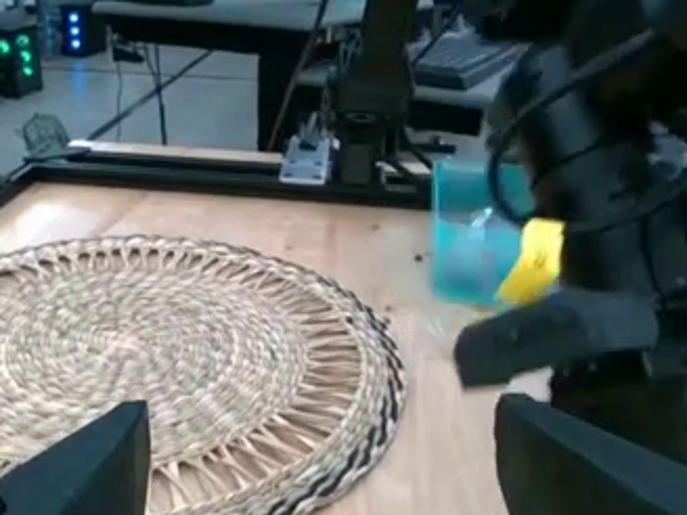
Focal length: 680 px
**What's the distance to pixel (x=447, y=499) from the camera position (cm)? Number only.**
35.7

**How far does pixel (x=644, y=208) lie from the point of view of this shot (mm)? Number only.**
256

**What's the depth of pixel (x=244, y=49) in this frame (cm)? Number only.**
118.0

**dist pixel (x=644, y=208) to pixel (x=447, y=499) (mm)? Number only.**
183

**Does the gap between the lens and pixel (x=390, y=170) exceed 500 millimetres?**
yes

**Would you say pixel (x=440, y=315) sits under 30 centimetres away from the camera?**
no

